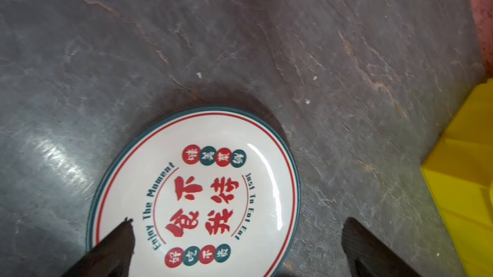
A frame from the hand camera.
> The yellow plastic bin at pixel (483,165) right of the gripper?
Yes.
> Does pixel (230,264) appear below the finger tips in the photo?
Yes.
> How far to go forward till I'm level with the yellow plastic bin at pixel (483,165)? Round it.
Around 17 centimetres.
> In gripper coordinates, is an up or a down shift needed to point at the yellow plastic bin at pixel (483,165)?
Down.
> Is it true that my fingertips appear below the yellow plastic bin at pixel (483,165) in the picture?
Yes.
